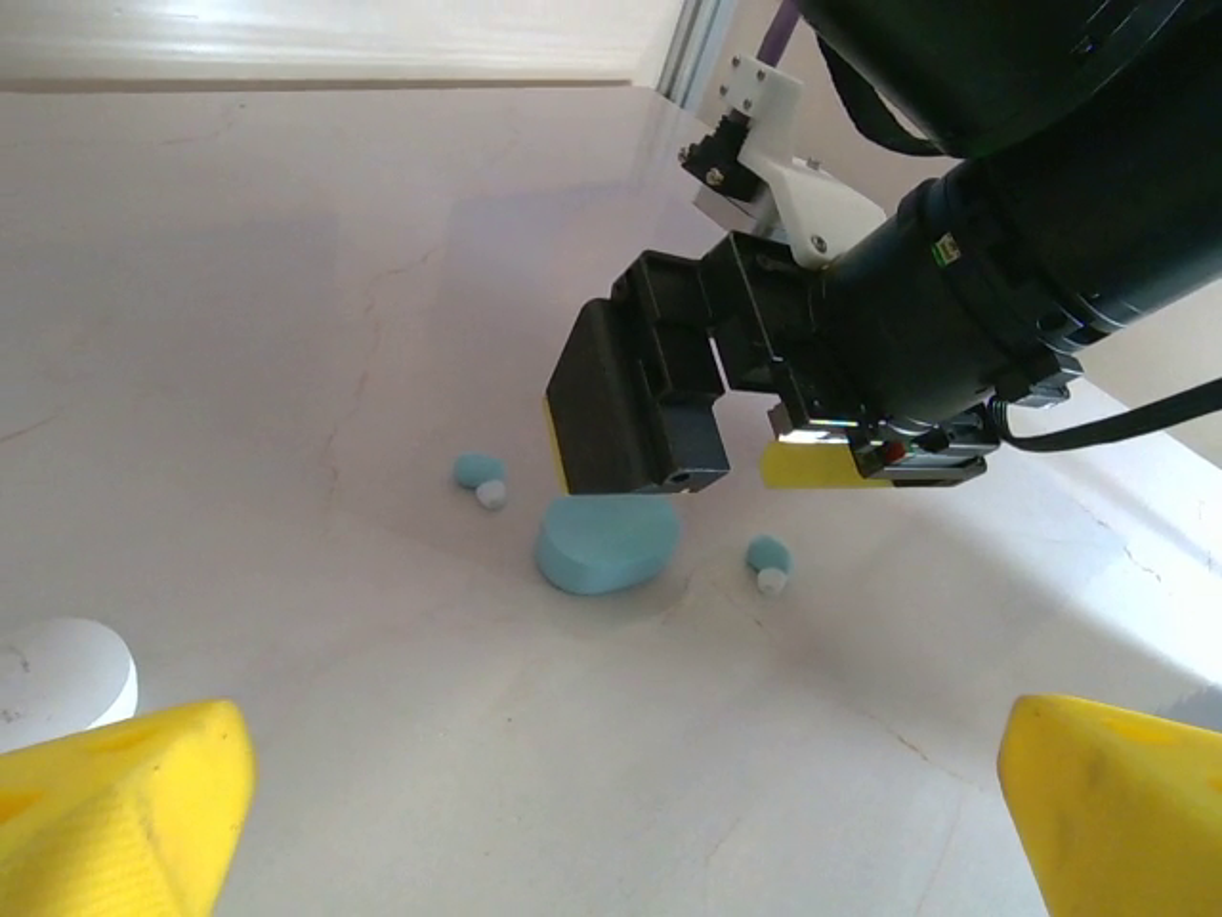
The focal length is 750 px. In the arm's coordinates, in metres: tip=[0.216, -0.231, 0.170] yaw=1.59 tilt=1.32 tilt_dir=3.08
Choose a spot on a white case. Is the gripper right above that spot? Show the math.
White case: at (67, 673)
Going straight down, the gripper lands: below the image
Offset right in the image: about -0.119 m
Offset up in the image: about 0.066 m
Image right, in the arm's axes = (cos(yaw), sin(yaw)) = (cos(1.59), sin(1.59)) = (-0.019, 1.000)
Image up, in the arm's axes = (-sin(yaw), cos(yaw)) = (-1.000, -0.019)
Move = offset right * image right + offset up * image up = -0.119 * (-0.019, 1.000) + 0.066 * (-1.000, -0.019) = (-0.064, -0.120) m
New position = tip + move = (0.216, -0.231) + (-0.064, -0.120) = (0.152, -0.351) m
Distance to move = sqrt((-0.064)^2 + (-0.120)^2) = 0.136 m
Lined up (within 0.02 m)? 0.136 >= 0.02, so no
